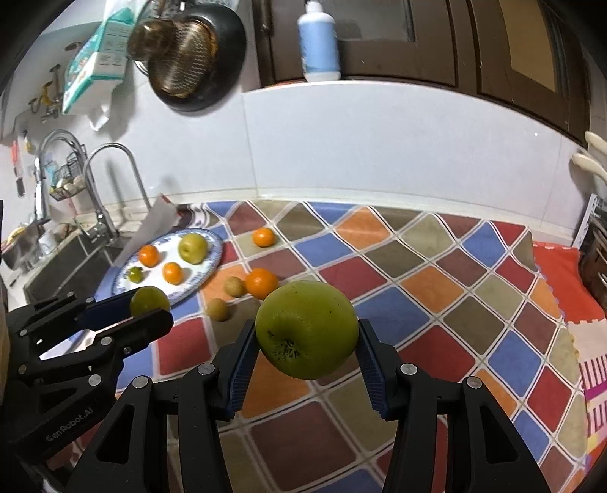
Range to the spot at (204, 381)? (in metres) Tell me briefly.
The range from the camera to the spot at (204, 381) is 0.07 m.

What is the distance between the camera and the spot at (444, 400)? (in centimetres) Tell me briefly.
Looking through the camera, the spot at (444, 400) is about 6 cm away.

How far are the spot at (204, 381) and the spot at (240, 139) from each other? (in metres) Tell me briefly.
The estimated distance from the spot at (240, 139) to the spot at (204, 381) is 0.41 m.

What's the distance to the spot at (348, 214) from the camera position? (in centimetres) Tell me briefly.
From where the picture was taken, the spot at (348, 214) is about 37 cm away.

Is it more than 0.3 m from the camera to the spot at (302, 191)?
yes

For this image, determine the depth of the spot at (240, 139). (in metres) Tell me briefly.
Along the camera's viewing axis, the spot at (240, 139) is 0.37 m out.

